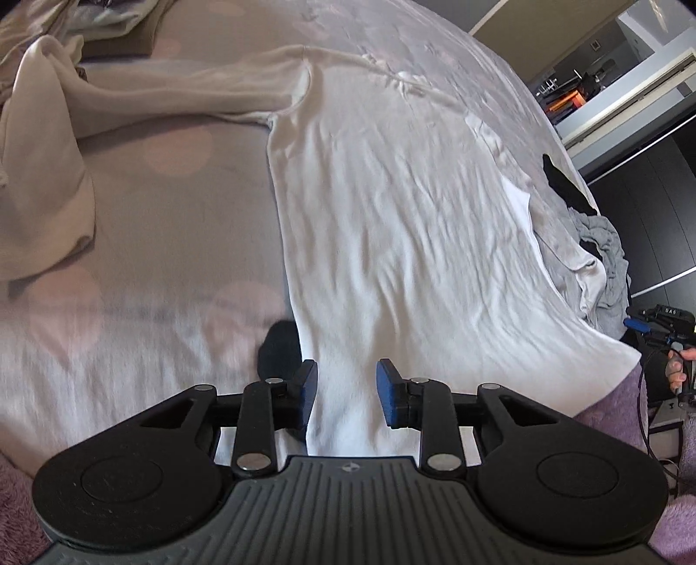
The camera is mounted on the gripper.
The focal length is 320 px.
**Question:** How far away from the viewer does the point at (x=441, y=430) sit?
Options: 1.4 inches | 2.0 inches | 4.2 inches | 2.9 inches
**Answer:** 2.9 inches

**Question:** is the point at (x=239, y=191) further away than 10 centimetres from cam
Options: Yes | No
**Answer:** Yes

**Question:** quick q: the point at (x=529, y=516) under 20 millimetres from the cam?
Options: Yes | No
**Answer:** No

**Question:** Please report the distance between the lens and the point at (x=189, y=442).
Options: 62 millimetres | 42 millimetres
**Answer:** 62 millimetres

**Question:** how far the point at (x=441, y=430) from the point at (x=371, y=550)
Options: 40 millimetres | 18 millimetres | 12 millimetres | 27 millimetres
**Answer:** 40 millimetres

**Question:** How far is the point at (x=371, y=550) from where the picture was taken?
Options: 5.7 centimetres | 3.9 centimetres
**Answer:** 3.9 centimetres

